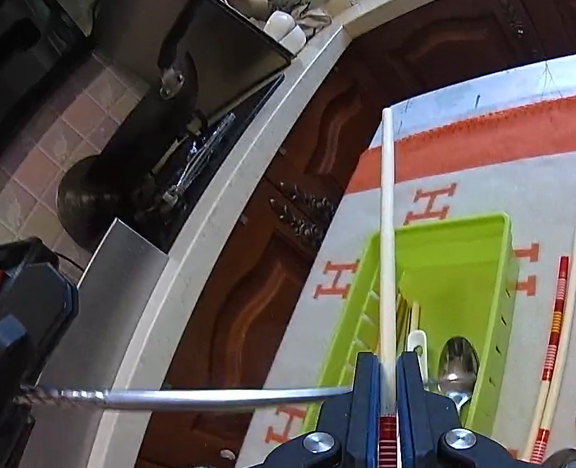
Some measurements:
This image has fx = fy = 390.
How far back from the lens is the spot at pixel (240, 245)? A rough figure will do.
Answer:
~52 centimetres
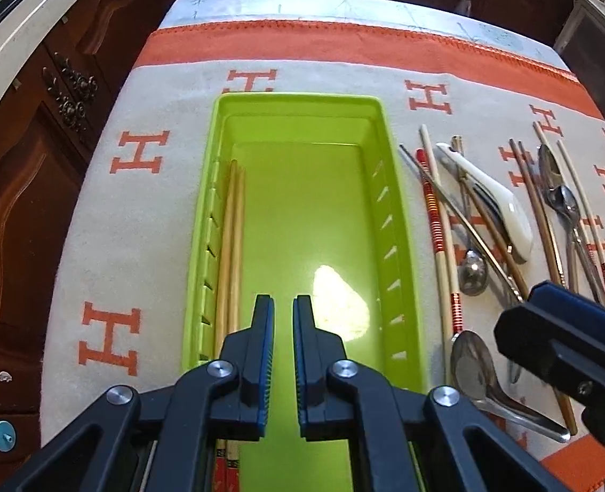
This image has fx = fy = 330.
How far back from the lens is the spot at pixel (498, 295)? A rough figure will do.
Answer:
~21 centimetres
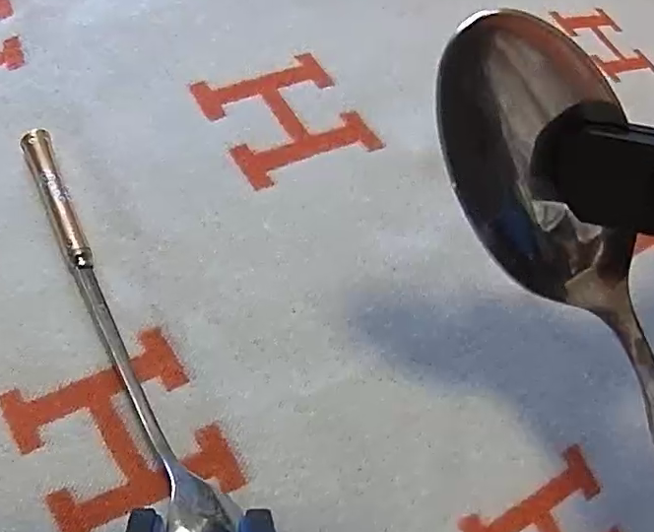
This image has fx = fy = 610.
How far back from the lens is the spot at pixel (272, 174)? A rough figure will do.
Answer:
~18 centimetres
